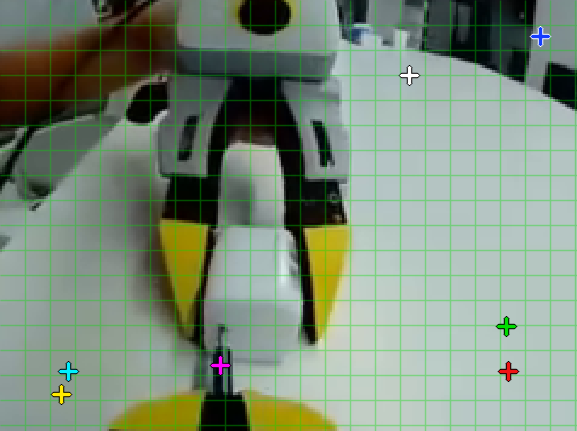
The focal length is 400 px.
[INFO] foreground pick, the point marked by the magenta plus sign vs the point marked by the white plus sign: the point marked by the magenta plus sign
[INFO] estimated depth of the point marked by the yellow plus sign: 5 inches
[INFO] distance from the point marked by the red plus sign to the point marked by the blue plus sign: 139 inches
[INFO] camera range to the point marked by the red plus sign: 6 inches
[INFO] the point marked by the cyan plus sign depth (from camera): 5 inches
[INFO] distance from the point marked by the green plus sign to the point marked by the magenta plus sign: 6 inches
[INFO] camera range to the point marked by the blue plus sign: 103 inches
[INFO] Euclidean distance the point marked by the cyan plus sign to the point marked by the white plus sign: 39 inches
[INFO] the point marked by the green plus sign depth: 7 inches
